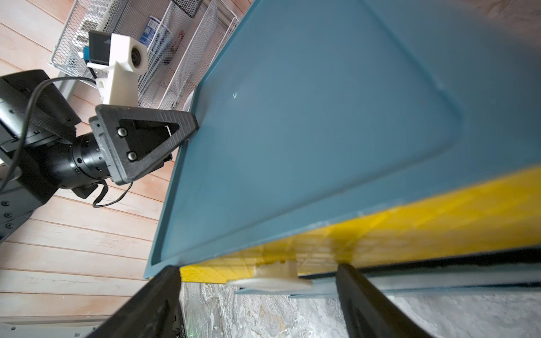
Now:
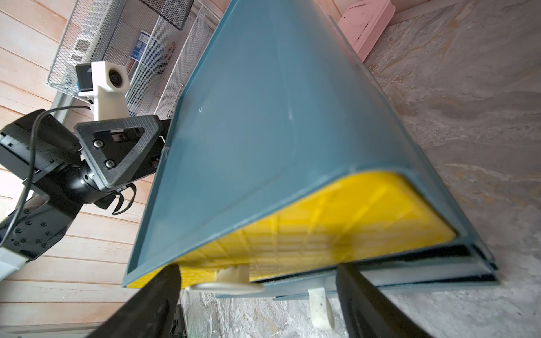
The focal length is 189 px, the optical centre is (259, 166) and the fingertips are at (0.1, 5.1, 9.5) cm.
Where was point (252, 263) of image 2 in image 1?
[302, 258]
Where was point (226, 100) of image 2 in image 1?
[277, 80]
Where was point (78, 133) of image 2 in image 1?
[99, 115]
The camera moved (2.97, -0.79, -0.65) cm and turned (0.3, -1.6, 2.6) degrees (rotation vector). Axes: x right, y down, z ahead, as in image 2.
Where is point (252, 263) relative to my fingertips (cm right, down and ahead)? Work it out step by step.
Match in image 1: (302, 258)
Lens distortion: small
Without the rotation = (302, 258) rotated by (-0.3, 1.6, -2.6) degrees = (312, 258)
Disparity in x = 312 - 252 = 60 px
Pixels from centre = 312 - 259 = 53 px
Depth = (focal length × move right - pixels from centre × move ahead) / disparity = (189 × 2.97 - 53 × (-0.65)) / 60 = (561.33 - (-34.45)) / 60 = 595.78 / 60 = 9.9 cm
Right of the camera ≈ -0.4 cm
Down from the camera ≈ 4.7 cm
Offset = (right, down, depth) - fingertips = (-0.4, 4.7, 9.9) - (0.1, 5.1, 9.5) = (-0.5, -0.4, 0.4) cm
If I closed now, would that point be between the fingertips? maybe
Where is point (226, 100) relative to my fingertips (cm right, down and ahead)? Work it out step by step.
Match in image 1: (277, 80)
Lens distortion: small
Without the rotation = (277, 80) rotated by (-0.3, 1.6, -2.6) degrees = (278, 80)
Disparity in x = 278 - 226 = 52 px
Pixels from centre = 278 - 259 = 19 px
Depth = (focal length × move right - pixels from centre × move ahead) / disparity = (189 × 2.97 - 19 × (-0.65)) / 52 = (561.33 - (-12.35)) / 52 = 573.68 / 52 = 11.0 cm
Right of the camera ≈ -1.9 cm
Down from the camera ≈ -3.6 cm
Offset = (right, down, depth) - fingertips = (-1.9, -3.6, 11.0) - (0.1, 5.1, 9.5) = (-2.0, -8.7, 1.5) cm
If I closed now, would that point be between the fingertips? no
